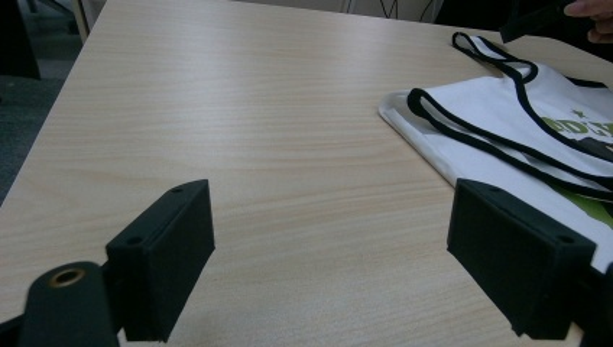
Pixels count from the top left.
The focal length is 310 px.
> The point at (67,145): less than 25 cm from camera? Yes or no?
yes
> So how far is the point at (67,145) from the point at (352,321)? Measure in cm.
17.2
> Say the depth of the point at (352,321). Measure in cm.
12.5
